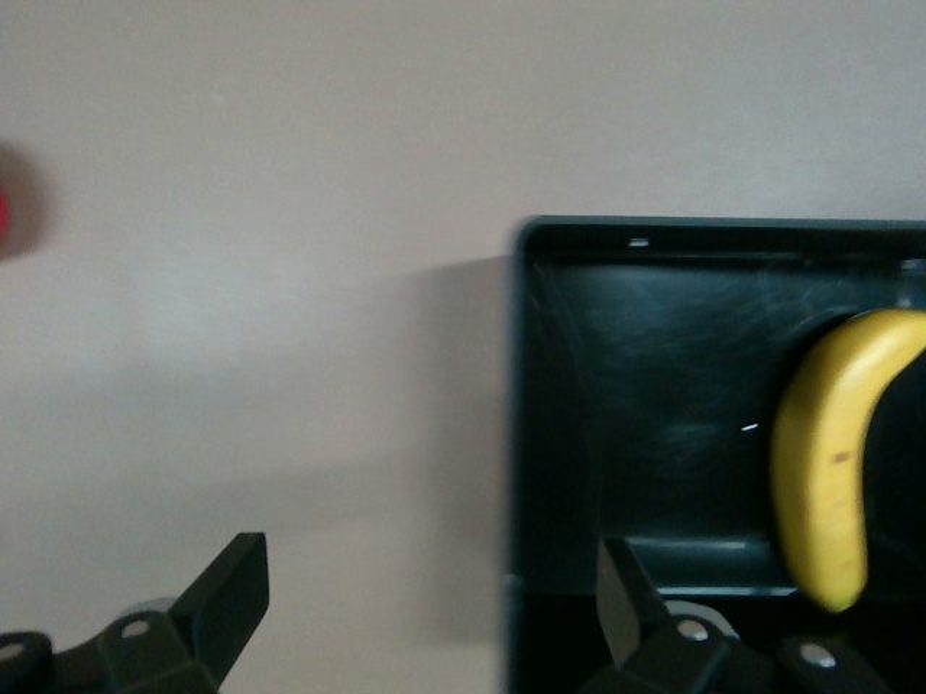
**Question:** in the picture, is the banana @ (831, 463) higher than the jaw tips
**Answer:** Yes.

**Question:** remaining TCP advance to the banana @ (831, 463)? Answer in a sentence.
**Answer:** For the fingertips to be even with the banana @ (831, 463), the arm must advance 14.7 cm.

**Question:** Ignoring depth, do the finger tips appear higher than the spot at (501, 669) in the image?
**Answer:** Yes.

